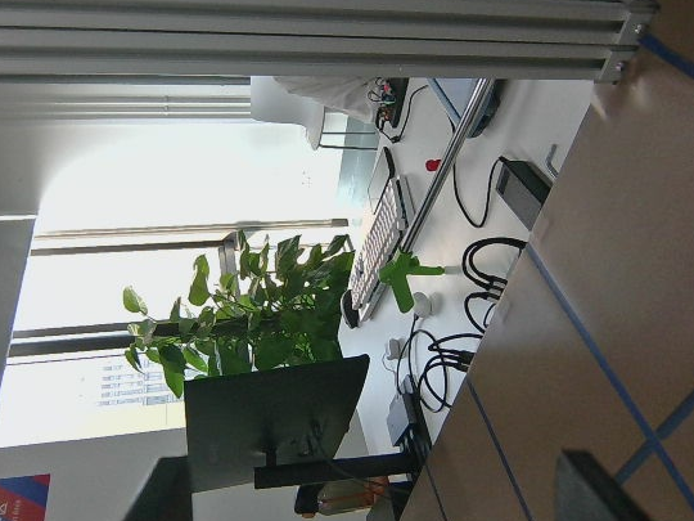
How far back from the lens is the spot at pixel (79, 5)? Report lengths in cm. 36.2cm
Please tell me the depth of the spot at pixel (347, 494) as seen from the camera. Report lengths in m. 1.360m
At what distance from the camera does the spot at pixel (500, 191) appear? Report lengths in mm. 786mm
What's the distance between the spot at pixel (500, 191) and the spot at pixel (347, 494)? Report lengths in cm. 86.7cm
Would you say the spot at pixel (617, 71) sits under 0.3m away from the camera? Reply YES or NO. NO
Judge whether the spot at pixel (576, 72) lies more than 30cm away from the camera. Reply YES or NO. YES
